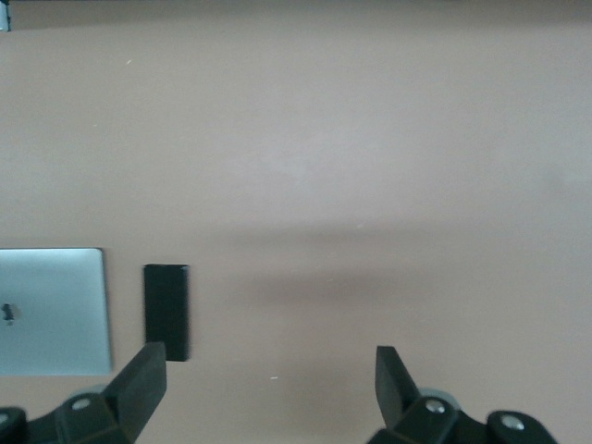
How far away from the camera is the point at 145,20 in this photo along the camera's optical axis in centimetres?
53.7

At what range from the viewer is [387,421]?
0.430ft

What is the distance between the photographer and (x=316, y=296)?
1.867 feet

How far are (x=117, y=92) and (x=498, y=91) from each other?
0.578 m

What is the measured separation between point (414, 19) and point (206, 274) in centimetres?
49.9

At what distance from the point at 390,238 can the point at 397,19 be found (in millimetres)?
325

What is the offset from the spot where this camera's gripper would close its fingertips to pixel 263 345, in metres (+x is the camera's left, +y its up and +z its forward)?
(0.046, -0.138, 0.416)

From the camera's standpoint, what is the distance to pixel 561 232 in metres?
0.545

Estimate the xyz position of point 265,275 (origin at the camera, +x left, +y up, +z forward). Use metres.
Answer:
(0.051, -0.082, 0.568)

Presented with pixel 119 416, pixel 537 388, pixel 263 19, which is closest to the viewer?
pixel 119 416

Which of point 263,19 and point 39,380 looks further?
point 39,380

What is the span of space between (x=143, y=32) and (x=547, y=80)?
60.8 cm

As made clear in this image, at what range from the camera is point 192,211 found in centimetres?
56.3

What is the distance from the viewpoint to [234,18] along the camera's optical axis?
0.532 m

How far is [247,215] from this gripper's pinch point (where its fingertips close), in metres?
0.409

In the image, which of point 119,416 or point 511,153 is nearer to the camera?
point 119,416

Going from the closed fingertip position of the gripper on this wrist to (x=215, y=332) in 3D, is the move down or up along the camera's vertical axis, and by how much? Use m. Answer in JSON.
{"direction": "down", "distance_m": 0.118}

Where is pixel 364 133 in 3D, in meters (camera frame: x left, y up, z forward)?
(-0.101, 0.136, 0.542)

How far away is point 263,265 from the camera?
567 mm

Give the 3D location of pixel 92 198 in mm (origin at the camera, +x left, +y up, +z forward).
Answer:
(329, 40, 567)

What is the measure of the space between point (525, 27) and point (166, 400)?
0.809m

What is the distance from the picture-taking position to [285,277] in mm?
568

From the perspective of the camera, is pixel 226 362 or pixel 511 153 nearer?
pixel 511 153

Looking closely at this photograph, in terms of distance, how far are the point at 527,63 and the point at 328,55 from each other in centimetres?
29.4

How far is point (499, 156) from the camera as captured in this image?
21.15 inches

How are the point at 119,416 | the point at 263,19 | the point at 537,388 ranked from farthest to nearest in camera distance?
the point at 537,388
the point at 263,19
the point at 119,416

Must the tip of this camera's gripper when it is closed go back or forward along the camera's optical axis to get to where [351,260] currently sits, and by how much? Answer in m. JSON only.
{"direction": "forward", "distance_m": 0.398}
